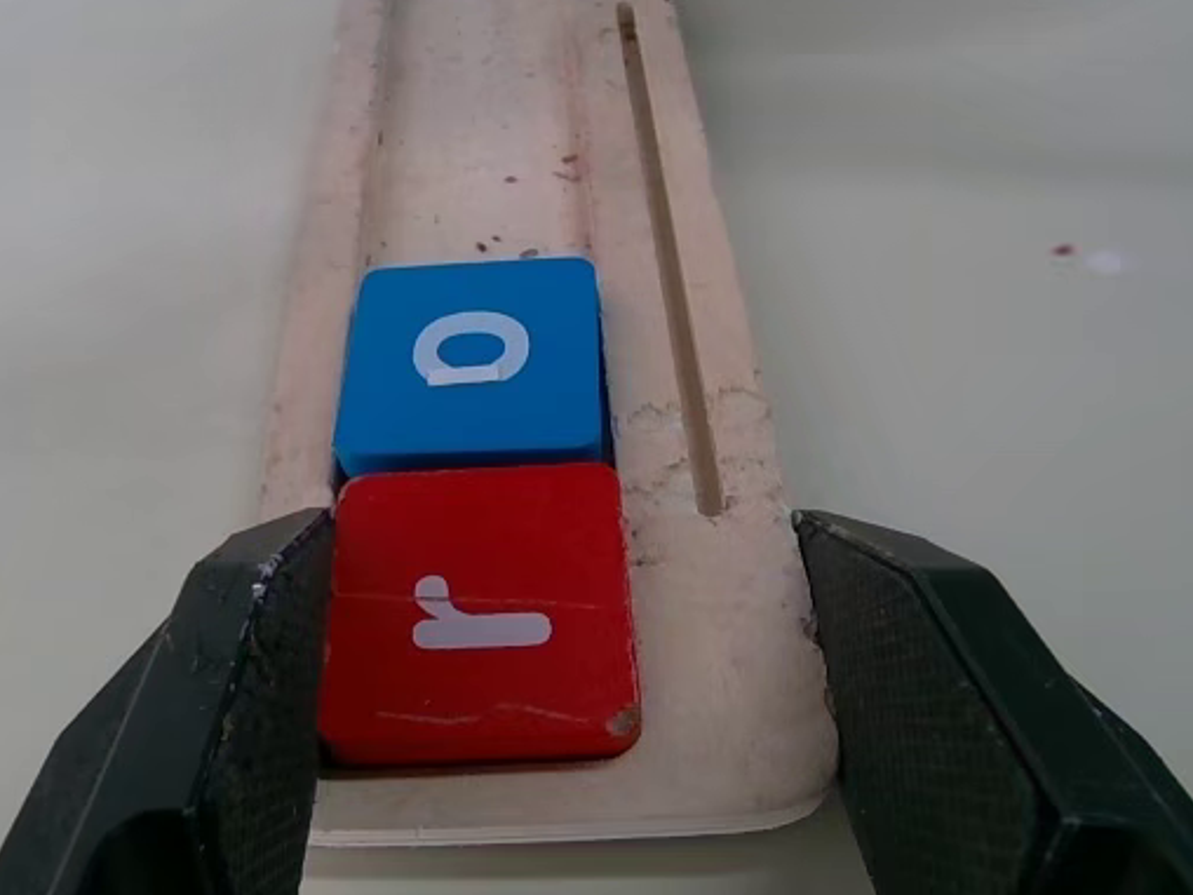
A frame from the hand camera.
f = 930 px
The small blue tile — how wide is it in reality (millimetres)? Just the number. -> 32
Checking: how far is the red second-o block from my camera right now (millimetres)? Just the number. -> 97
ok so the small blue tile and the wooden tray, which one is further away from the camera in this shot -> wooden tray
